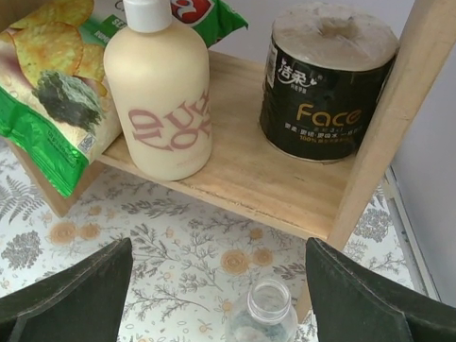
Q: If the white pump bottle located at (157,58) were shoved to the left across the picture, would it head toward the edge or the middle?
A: the edge
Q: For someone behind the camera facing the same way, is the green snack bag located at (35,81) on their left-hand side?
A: yes
